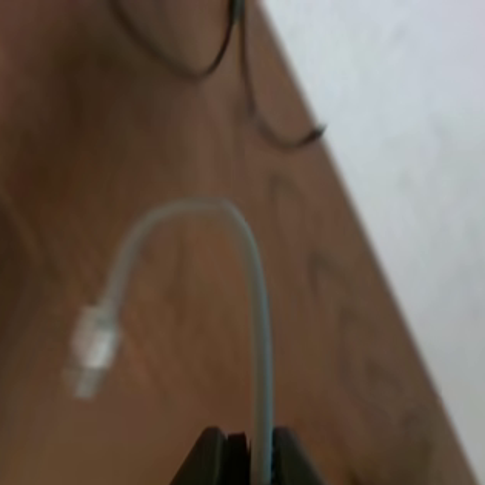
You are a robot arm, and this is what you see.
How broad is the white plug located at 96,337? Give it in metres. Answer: 0.039 m
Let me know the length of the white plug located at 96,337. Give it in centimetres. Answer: 7.4 cm
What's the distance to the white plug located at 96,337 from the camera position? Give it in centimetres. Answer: 42.6 cm
